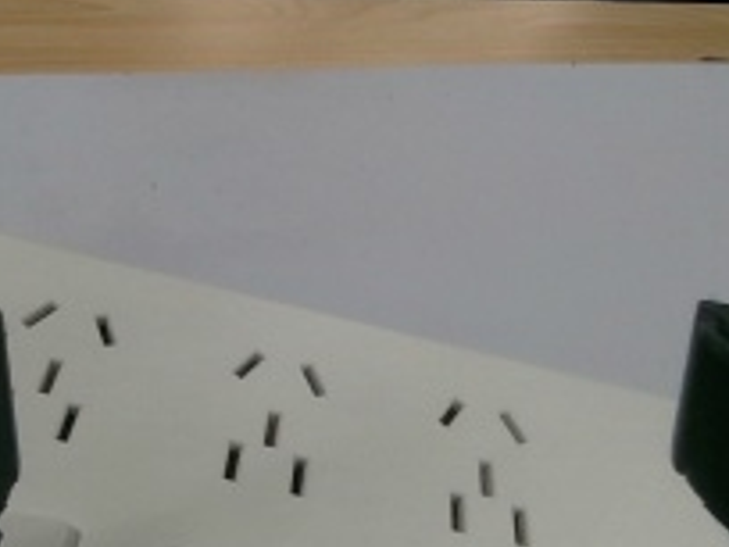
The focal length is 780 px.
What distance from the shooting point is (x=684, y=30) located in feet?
1.594

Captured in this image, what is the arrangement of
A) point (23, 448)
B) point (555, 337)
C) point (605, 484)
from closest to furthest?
1. point (23, 448)
2. point (605, 484)
3. point (555, 337)

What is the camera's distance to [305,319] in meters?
0.172

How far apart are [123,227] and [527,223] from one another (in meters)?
0.134

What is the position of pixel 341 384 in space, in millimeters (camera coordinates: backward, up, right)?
(-163, -23, -5)

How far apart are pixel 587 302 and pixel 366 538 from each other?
0.133 meters

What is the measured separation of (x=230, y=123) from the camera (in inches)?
10.19

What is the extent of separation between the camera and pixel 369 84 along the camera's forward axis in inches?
11.90

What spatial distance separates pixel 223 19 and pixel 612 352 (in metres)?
0.222

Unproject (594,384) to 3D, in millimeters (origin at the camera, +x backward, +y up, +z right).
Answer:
(-187, -26, 52)

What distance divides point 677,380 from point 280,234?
12.2 centimetres

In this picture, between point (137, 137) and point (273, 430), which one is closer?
point (273, 430)

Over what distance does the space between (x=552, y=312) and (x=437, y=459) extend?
96 millimetres

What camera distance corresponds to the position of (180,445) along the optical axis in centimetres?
14.1

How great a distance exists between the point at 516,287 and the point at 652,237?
0.069 m

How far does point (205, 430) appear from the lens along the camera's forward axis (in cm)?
14.5

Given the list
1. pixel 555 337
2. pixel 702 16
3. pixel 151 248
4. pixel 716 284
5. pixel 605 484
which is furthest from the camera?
pixel 702 16

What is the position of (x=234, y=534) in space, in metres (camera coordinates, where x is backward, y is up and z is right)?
(-0.132, -0.046, -0.023)

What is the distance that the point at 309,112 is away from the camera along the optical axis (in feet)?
0.908

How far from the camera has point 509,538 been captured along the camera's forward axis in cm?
15.0

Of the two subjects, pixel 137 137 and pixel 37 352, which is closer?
pixel 37 352

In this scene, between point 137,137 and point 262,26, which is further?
point 262,26

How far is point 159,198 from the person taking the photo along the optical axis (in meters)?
0.224
